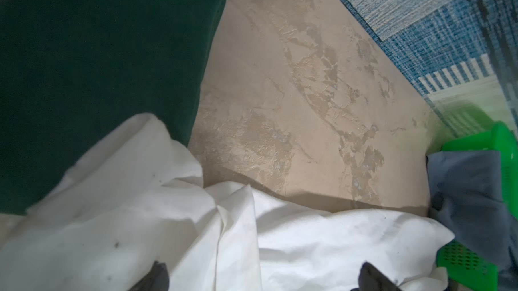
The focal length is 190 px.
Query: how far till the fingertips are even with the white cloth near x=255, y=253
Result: 52 mm
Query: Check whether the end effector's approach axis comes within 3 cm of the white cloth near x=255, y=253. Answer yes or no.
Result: No
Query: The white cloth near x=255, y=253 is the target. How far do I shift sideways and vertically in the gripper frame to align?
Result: 5 mm to the left, then 51 mm down
